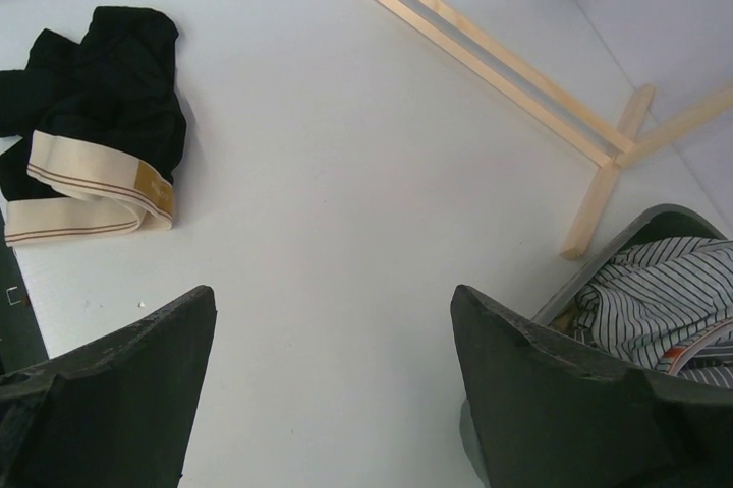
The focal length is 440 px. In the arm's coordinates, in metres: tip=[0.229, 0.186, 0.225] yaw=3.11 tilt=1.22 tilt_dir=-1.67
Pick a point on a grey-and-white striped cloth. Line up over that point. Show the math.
Grey-and-white striped cloth: pixel (672, 302)
Going straight down, the gripper lands at: (282, 349)
Offset right in the picture ≈ 0.310 m
Offset up in the picture ≈ 0.036 m
Picture right, in the arm's axes = (cos(yaw), sin(yaw)) = (cos(3.11), sin(3.11)) = (-1.000, 0.032)
Picture up, in the arm's axes = (-sin(yaw), cos(yaw)) = (-0.032, -1.000)
Move = offset right × picture right + offset up × picture up = 0.310 × (-1.000, 0.032) + 0.036 × (-0.032, -1.000) = (-0.311, -0.026) m
Goal = tip + move = (0.229, 0.186) + (-0.311, -0.026) = (-0.082, 0.160) m
Distance to move = √((-0.311)² + (-0.026)²) = 0.312 m
Lined up before moving (within 0.02 m)? 0.312 ≥ 0.02, so no
